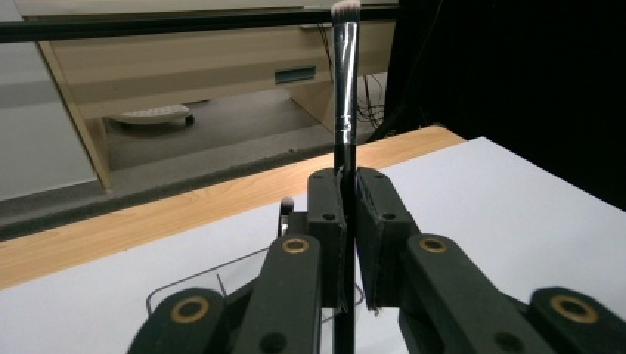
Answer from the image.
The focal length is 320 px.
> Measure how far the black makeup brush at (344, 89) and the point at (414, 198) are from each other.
382 millimeters
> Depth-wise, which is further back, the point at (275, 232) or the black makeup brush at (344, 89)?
the point at (275, 232)
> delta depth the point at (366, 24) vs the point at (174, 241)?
1191 millimeters
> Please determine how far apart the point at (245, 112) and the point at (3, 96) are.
1139 millimeters
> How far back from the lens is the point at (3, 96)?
1001 millimeters
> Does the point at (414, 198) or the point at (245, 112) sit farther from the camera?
the point at (245, 112)
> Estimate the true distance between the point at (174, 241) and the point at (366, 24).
1501 millimeters
